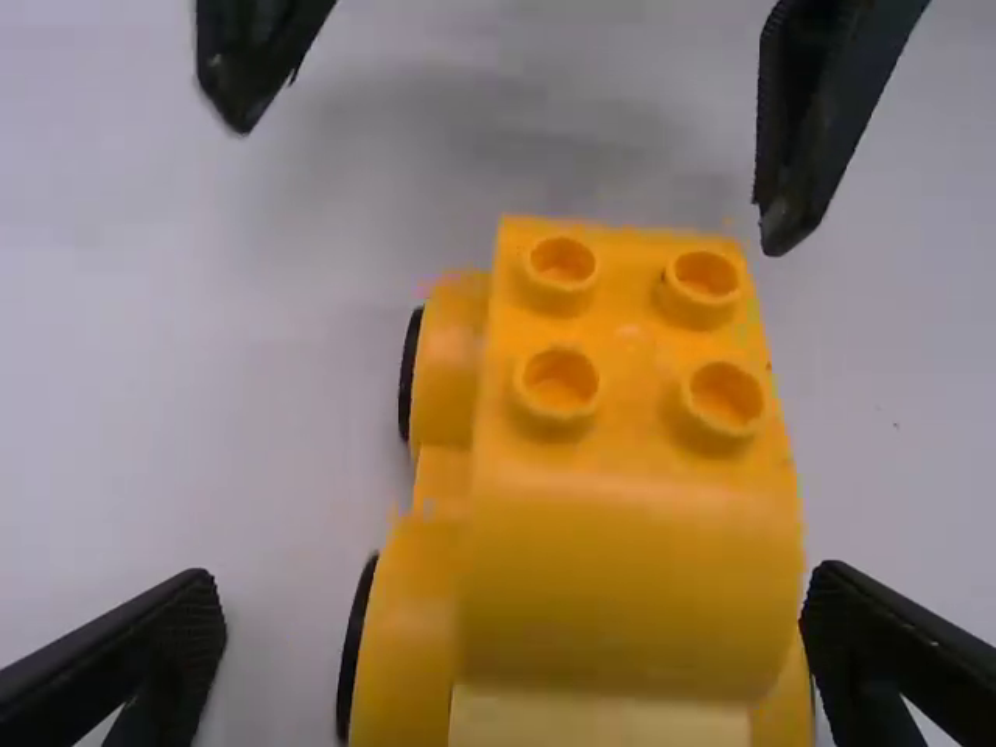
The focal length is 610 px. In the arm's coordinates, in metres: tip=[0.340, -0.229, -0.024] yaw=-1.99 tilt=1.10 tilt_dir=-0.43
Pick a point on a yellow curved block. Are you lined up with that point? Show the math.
Yellow curved block: pixel (607, 490)
Spot straight below the gripper: (514, 599)
Error right in the image ≈ 0.009 m
Error up in the image ≈ 0.001 m
Image right, in the arm's axes = (cos(yaw), sin(yaw)) = (cos(-1.99), sin(-1.99)) = (-0.407, -0.913)
Image up, in the arm's axes = (-sin(yaw), cos(yaw)) = (0.913, -0.407)
Move = error right · image right + error up · image up = 0.009 · (-0.407, -0.913) + 0.001 · (0.913, -0.407) = (-0.003, -0.009) m
Target = tip + move = (0.340, -0.229) + (-0.003, -0.009) = (0.337, -0.238) m
Length of the move = √((-0.003)² + (-0.009)²) = 0.009 m
Lined up (within 0.02 m)? 0.009 < 0.02, so yes
